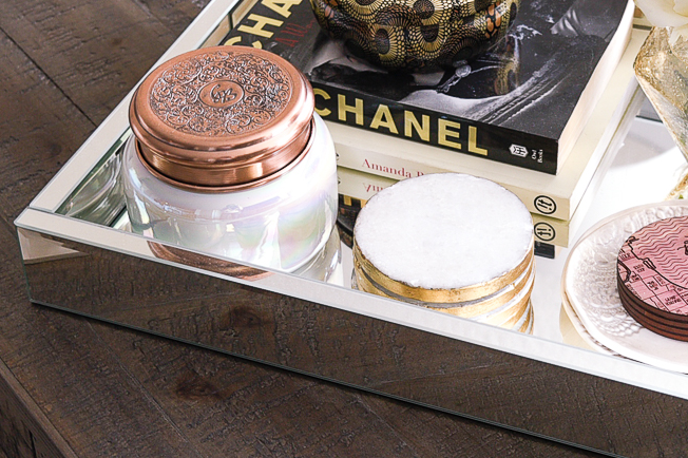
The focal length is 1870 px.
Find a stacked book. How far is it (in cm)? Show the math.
Pixel: (470, 103)
Opposite edges: (208, 41), (633, 111)
Apparent size = √((633 - 208)² + (111 - 41)²) = 431 px
Real size ≈ 24.5 cm
Depth = focal length · real size / apparent size = 1870 · 24.5 / 431 = 106.3 cm
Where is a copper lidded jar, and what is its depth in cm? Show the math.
Pixel: (230, 160)
Opposite edges: (157, 69), (310, 262)
Apparent size = √((310 - 157)² + (262 - 69)²) = 246 px
Real size ≈ 12.7 cm
Depth = focal length · real size / apparent size = 1870 · 12.7 / 246 = 96.5 cm
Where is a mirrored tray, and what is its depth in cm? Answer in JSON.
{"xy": [488, 356], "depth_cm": 94.1}
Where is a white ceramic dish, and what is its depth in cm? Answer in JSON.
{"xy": [687, 354], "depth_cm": 94.5}
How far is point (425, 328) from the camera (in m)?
0.946
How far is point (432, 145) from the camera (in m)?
1.051
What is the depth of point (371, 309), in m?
0.955
